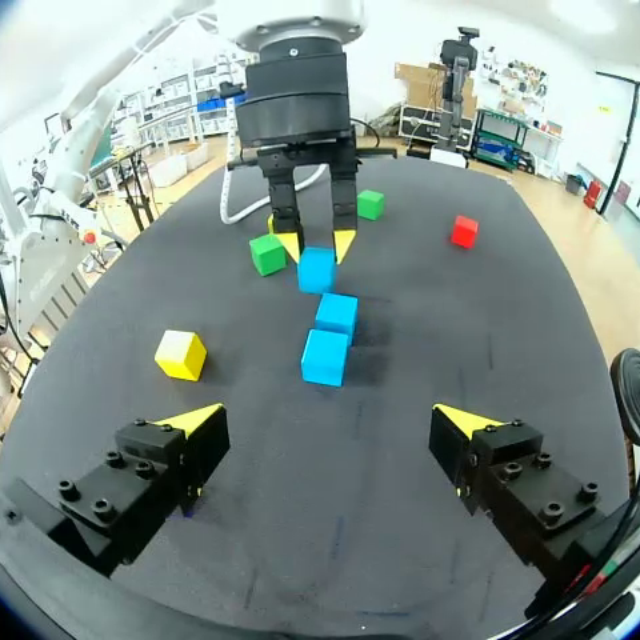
Question: In a mirror-image copy of the picture, is the blue cube located at (326, 352) farther left than the small yellow cube located at (180, 354)?
A. no
B. yes
Answer: B

Question: If the red cube located at (466, 230) and the small yellow cube located at (180, 354) swapped places, which one would move leftward in the picture, the small yellow cube located at (180, 354) or the red cube located at (466, 230)?
A. the small yellow cube
B. the red cube
Answer: B

Question: If the camera's far clipping plane were pulled steadily inward, which of the small yellow cube located at (180, 354) or the red cube located at (466, 230) would get clipped first?
A. the red cube
B. the small yellow cube
Answer: A

Question: To look directly at the red cube located at (466, 230), should a person facing the camera head-on turn left or right?
A. right
B. left
Answer: B

